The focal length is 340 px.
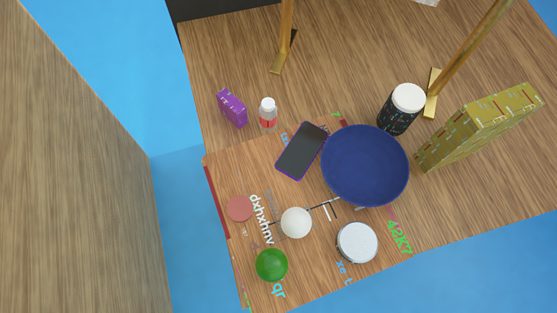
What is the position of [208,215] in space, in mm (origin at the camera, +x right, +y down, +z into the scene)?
(-319, 271, 1529)

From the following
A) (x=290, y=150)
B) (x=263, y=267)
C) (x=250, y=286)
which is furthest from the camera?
(x=290, y=150)

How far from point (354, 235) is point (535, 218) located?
54.13 inches

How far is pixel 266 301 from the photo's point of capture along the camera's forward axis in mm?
668

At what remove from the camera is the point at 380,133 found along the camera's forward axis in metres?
0.778

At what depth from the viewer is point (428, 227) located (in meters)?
0.737

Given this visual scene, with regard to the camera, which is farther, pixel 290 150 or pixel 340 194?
pixel 290 150

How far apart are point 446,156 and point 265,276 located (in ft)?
1.433

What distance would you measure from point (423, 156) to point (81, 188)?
2.753 ft

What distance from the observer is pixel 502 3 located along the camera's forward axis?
59.3cm

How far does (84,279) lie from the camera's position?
754mm

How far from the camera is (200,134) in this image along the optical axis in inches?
66.53

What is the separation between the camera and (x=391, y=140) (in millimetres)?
771

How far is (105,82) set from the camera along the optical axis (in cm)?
179.5

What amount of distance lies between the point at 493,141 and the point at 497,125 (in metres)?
0.254

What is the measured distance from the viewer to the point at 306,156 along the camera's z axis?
785mm

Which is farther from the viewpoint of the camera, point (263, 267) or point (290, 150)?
point (290, 150)

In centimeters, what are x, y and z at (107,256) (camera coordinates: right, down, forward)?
(-45.8, 26.9, 89.7)

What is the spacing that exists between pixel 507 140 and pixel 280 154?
56.4 cm

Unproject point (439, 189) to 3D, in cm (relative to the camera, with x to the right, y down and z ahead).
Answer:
(37.0, 7.5, 77.3)

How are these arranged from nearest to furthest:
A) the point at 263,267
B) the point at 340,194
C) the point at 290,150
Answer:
the point at 263,267 → the point at 340,194 → the point at 290,150

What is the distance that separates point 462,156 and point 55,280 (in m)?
0.899
